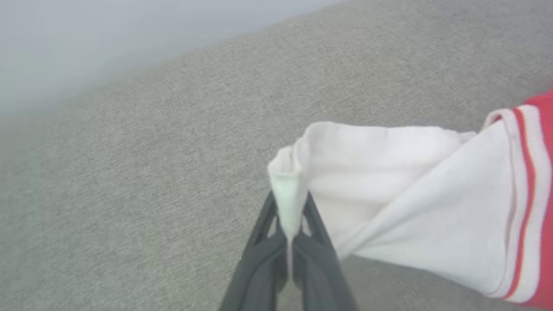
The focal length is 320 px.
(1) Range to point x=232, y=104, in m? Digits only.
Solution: 0.269
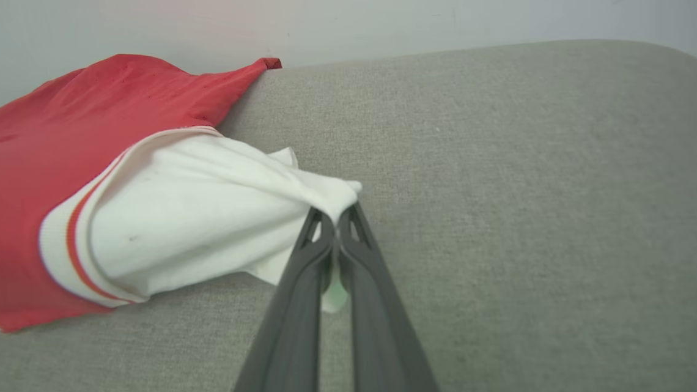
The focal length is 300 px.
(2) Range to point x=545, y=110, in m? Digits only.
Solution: 0.219
